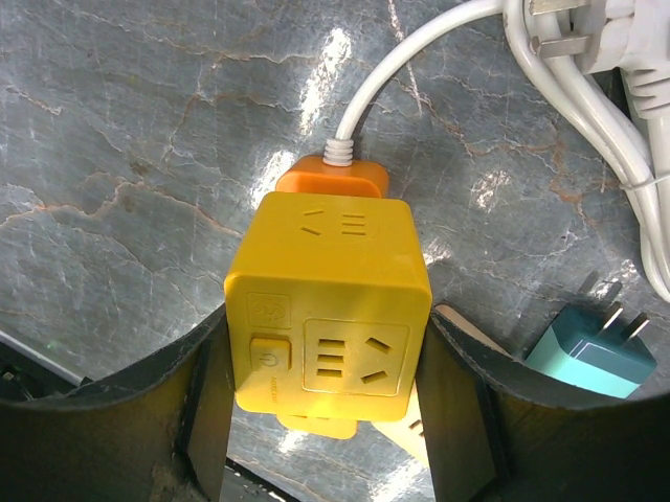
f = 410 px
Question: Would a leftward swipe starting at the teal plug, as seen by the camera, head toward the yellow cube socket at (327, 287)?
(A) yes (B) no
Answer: (A)

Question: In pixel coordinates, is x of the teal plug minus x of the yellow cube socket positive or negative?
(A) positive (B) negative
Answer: (A)

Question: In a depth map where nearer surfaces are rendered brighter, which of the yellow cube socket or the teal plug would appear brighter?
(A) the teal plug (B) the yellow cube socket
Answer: (B)

